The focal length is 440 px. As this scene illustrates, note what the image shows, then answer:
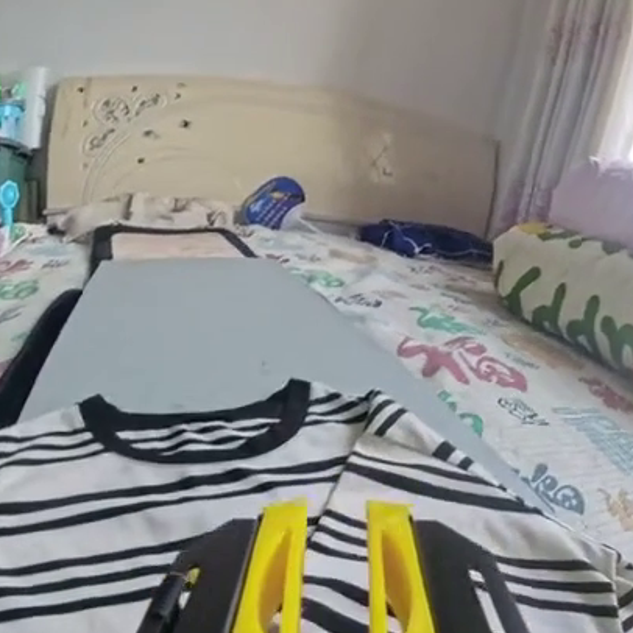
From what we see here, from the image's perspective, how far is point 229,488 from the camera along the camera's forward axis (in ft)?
1.171

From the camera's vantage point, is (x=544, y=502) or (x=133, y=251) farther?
(x=133, y=251)

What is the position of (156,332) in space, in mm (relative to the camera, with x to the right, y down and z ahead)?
(-258, 15, 708)

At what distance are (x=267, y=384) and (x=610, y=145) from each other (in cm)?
197.5

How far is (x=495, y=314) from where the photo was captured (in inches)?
50.79

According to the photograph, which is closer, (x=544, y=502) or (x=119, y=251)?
(x=544, y=502)

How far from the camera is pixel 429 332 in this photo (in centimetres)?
94.9

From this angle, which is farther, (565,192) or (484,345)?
(565,192)

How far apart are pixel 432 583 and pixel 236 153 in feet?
7.653

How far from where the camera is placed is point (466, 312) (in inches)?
47.39

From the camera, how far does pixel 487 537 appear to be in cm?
33.0

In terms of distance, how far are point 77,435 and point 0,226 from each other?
1.543 metres

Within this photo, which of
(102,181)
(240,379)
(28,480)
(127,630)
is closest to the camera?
(127,630)

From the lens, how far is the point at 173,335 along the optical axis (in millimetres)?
705

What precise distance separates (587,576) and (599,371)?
848mm

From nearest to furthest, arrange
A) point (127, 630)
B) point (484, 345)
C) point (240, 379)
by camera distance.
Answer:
1. point (127, 630)
2. point (240, 379)
3. point (484, 345)

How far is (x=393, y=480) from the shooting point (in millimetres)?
384

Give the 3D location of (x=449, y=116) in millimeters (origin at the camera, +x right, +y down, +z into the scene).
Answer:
(739, -1240, 2539)

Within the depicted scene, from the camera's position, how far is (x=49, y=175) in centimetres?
190.2

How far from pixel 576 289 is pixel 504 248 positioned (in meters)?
0.374

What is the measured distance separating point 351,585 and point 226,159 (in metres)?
2.208

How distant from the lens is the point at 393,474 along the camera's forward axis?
1.287ft

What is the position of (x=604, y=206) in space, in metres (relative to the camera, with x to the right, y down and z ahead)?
(0.881, -0.425, 1.263)
